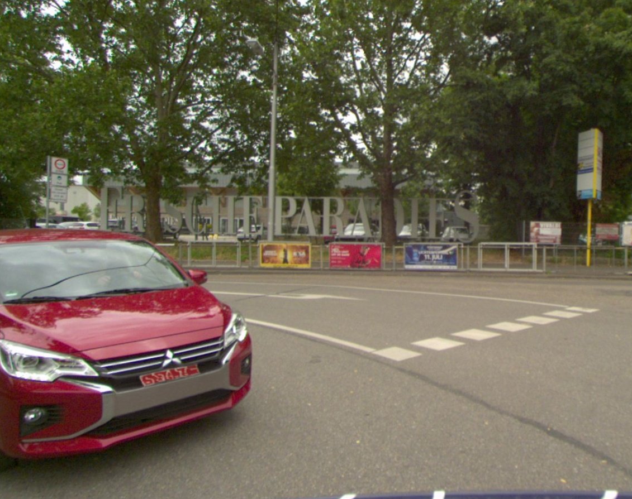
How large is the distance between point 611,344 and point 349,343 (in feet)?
11.5

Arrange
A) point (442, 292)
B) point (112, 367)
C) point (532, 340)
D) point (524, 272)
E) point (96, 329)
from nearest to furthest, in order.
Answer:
1. point (112, 367)
2. point (96, 329)
3. point (532, 340)
4. point (442, 292)
5. point (524, 272)

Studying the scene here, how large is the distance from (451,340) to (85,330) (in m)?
4.52

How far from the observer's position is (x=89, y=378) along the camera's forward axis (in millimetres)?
3501

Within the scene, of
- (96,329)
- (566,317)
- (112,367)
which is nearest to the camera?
(112,367)

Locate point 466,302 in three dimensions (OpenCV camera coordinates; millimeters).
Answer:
(3166, 1088, 10024)

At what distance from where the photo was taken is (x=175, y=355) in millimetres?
3812

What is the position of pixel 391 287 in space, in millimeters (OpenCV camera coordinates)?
(2123, 988, 13312)

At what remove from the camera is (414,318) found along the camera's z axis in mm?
8489

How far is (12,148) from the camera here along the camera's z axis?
23389 mm

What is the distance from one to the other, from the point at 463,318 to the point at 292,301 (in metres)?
3.84

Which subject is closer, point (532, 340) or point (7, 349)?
point (7, 349)

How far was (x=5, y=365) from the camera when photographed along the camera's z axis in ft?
11.7

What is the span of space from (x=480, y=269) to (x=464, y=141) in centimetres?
450

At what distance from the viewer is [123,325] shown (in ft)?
13.5

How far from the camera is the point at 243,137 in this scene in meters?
33.5

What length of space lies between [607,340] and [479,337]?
1.77 metres

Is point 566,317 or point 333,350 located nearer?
point 333,350

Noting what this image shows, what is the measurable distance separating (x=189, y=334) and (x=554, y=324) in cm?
583

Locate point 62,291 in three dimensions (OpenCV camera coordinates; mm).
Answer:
(-2222, 388, 5512)

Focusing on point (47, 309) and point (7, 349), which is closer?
point (7, 349)

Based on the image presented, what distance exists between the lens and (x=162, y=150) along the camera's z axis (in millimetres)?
25292

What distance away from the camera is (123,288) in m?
5.66
